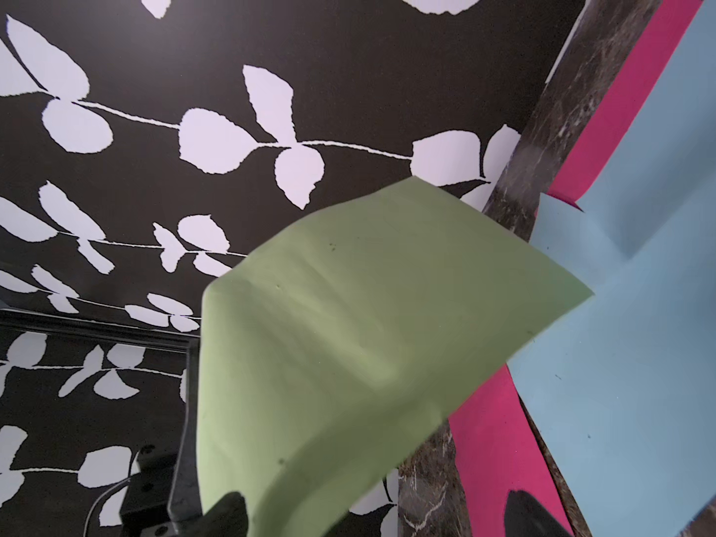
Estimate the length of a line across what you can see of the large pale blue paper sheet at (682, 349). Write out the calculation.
True size ≈ 23.1 cm
Edges: (682, 39), (682, 527)
Size in the image = 527 - 39 = 488 px
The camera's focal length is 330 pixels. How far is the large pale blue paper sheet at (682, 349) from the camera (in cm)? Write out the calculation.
Distance from the camera = focal length × true size / size in the image = 330 × 23.1 / 488 = 15.6 cm
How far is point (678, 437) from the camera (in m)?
0.155
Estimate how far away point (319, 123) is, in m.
0.386
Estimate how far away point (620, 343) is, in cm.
19.4
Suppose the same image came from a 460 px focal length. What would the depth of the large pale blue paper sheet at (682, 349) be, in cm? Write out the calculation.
Distance from the camera = focal length × true size / size in the image = 460 × 23.1 / 488 = 21.8 cm
